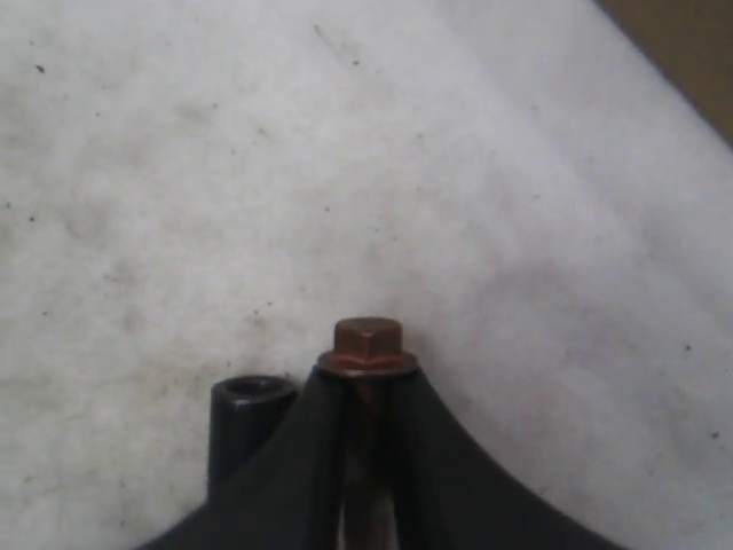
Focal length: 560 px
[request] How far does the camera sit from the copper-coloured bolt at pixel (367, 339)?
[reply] about 10.9 centimeters
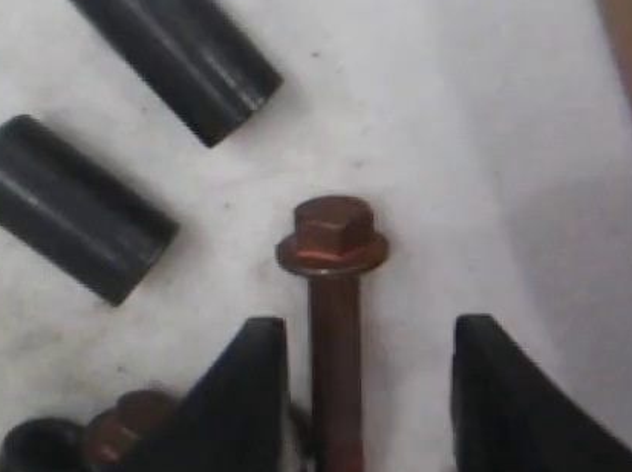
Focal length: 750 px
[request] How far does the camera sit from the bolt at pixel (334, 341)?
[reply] about 14.4 centimeters
